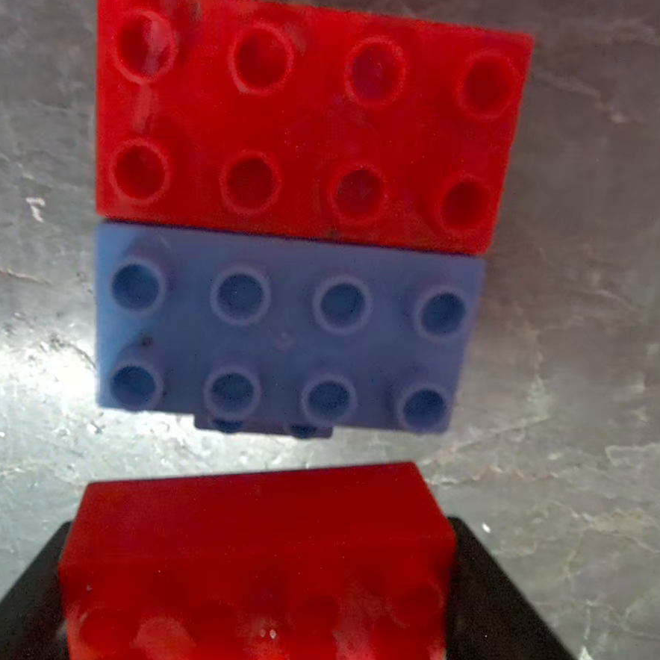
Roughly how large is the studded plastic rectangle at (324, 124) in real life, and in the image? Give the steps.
True size: about 6.2 cm
Opposite edges: (97, 99), (510, 145)
Size in the image = sqrt((510 - 97)^2 + (145 - 99)^2) = 416 px
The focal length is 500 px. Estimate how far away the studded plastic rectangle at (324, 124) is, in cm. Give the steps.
Depth = focal length * true size / size in the image = 500 * 6.2 / 416 = 7.5 cm
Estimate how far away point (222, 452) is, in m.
0.136
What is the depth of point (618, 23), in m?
0.108
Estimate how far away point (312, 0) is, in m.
0.105
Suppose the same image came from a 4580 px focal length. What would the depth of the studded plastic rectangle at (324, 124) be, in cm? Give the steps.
Depth = focal length * true size / size in the image = 4580 * 6.2 / 416 = 68.3 cm
